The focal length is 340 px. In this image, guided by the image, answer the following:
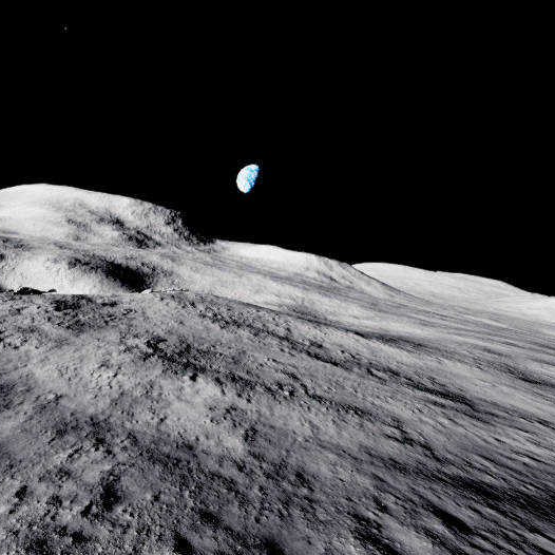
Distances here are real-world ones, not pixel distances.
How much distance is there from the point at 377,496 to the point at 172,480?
6113 mm

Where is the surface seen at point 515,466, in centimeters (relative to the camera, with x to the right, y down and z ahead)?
(1008, 817, 1494)

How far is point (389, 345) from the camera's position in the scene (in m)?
46.2

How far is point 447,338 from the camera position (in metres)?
78.4

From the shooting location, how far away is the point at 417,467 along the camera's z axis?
13140 mm

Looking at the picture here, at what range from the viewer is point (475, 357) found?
5138 centimetres

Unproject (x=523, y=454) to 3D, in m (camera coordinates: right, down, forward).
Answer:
(11.88, 8.69, 17.06)

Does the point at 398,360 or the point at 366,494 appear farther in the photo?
the point at 398,360

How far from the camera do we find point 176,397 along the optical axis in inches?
617

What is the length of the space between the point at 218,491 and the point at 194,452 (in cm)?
257

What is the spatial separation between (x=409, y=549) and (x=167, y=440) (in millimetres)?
7969

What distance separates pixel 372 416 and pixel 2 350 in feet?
67.2

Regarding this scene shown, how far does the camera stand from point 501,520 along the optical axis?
10082 mm

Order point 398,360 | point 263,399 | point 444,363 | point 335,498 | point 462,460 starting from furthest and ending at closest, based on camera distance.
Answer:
point 444,363, point 398,360, point 263,399, point 462,460, point 335,498

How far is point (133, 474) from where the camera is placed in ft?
29.0

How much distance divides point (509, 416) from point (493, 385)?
11649mm

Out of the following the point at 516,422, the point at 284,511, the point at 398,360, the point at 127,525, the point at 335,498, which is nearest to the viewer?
the point at 127,525

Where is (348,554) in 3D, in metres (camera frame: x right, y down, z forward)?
(1.52, 6.04, 7.27)

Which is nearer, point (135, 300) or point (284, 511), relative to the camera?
point (284, 511)

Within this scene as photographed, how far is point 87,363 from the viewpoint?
58.3ft

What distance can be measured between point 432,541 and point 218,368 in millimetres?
15204

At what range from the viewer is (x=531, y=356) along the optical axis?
65735mm

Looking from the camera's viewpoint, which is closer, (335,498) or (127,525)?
(127,525)
